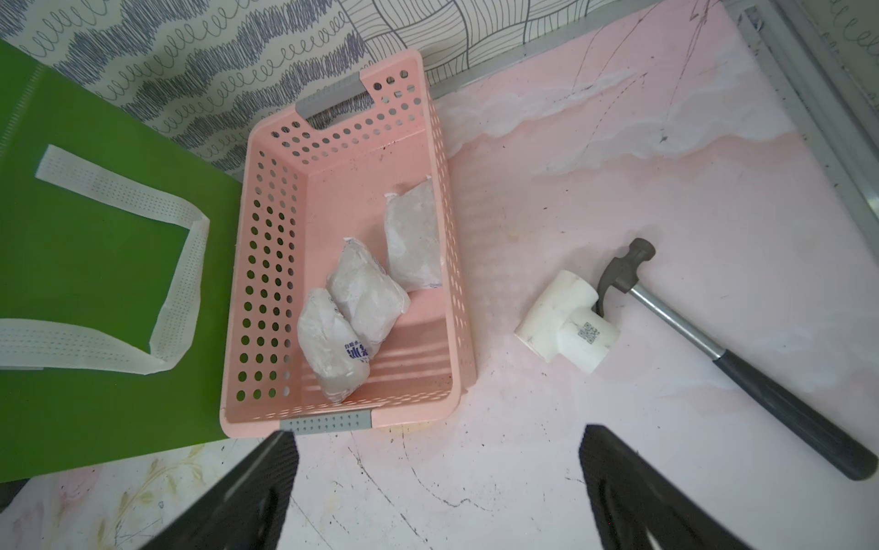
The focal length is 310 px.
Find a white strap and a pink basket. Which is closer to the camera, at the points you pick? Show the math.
White strap: pixel (71, 352), depth ≈ 19.1 cm
Pink basket: pixel (318, 176), depth ≈ 40.8 cm
Comparison: 19.1 < 40.8
Closer: white strap
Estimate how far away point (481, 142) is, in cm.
33.2
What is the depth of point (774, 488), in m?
0.189
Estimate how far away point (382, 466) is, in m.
0.277
